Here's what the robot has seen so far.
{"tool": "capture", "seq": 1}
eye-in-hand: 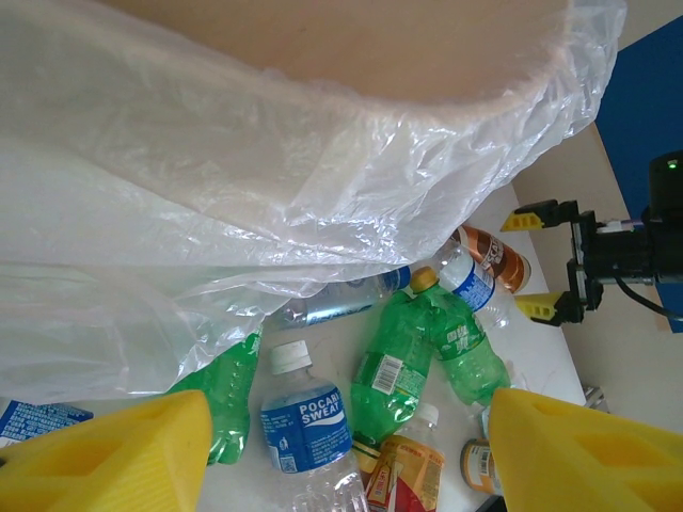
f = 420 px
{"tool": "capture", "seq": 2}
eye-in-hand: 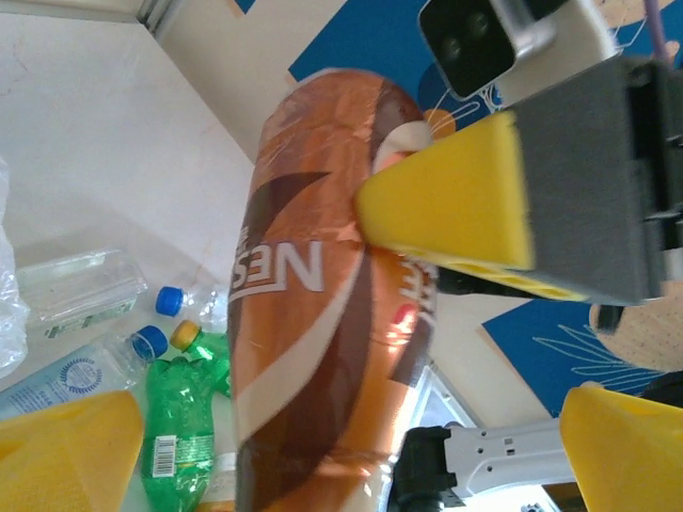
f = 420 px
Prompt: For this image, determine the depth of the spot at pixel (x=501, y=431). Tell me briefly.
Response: 432 mm.

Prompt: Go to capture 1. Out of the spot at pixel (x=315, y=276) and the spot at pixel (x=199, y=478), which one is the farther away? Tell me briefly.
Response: Looks like the spot at pixel (x=315, y=276).

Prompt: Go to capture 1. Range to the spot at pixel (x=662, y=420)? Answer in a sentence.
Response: I'd estimate 634 mm.

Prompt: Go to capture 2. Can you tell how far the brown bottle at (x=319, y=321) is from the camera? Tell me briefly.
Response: 101 mm or so.

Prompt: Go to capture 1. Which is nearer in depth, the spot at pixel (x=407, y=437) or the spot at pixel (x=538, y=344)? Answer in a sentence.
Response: That would be the spot at pixel (x=407, y=437).

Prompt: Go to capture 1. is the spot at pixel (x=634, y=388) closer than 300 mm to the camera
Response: No

